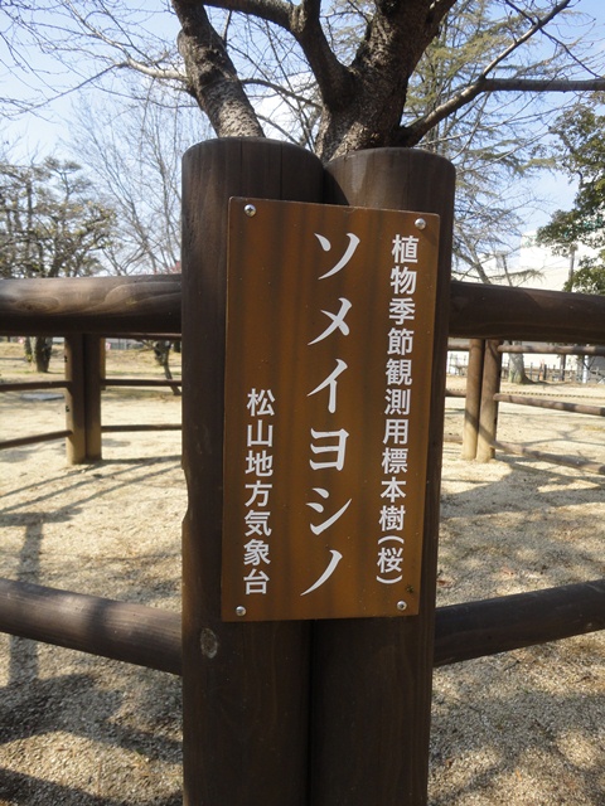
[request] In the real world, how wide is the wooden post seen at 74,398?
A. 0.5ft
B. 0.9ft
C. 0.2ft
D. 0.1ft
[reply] A
